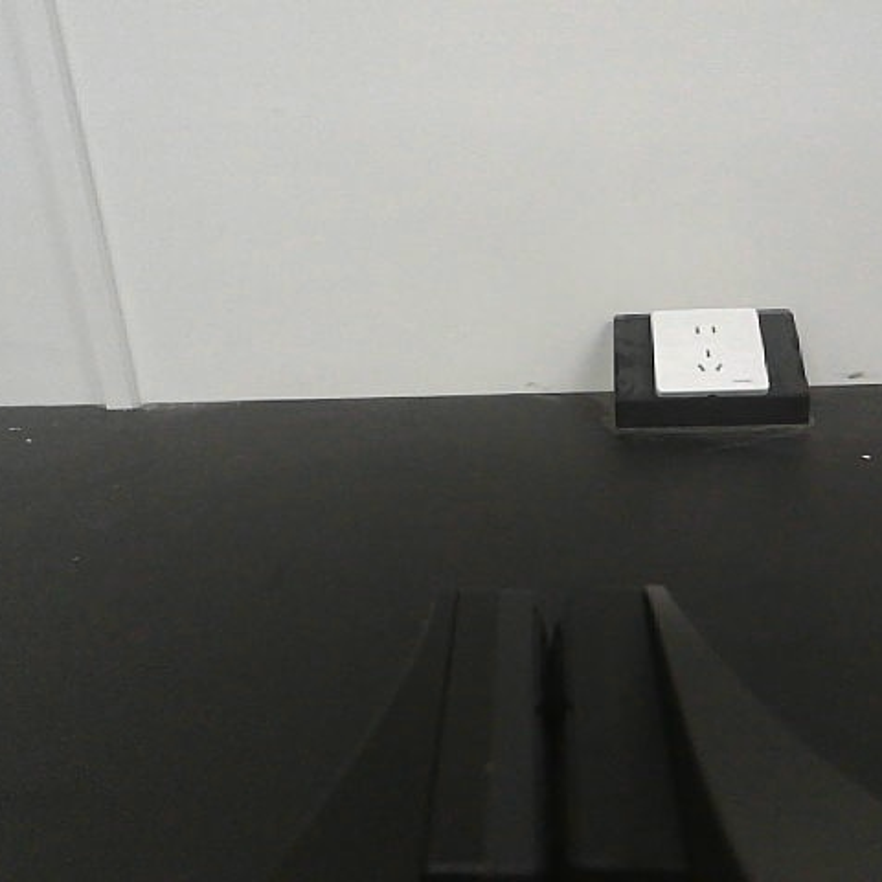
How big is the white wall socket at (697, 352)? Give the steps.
Physical span ~ 8.2 cm
Edge pixels: (654, 354), (764, 350)
Span in pixels = sqrt((764 - 654)**2 + (354 - 350)**2) = 110 px
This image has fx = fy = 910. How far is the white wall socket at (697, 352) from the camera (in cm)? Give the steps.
Depth = focal length * physical span / span in pixels = 910 * 8.2 / 110 = 67.8 cm
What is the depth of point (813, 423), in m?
0.636
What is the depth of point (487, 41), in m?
0.694
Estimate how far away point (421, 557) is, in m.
0.502
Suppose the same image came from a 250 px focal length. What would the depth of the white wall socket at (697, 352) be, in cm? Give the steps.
Depth = focal length * physical span / span in pixels = 250 * 8.2 / 110 = 18.6 cm
